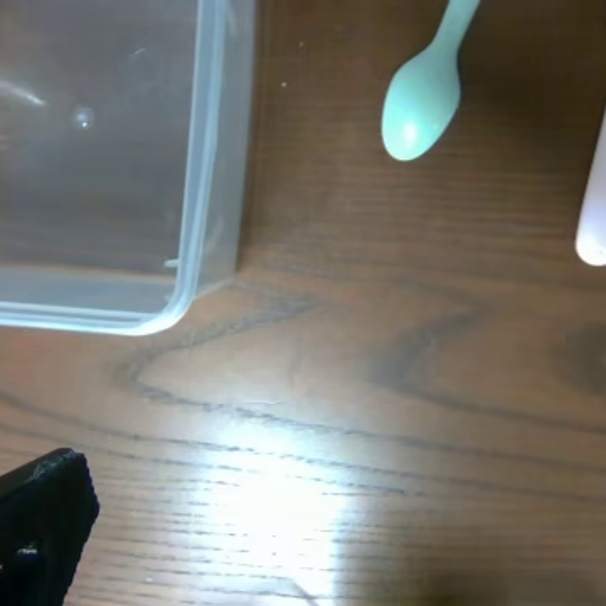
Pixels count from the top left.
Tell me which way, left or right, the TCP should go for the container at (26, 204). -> I'm going with left.
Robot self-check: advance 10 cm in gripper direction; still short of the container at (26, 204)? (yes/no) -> yes
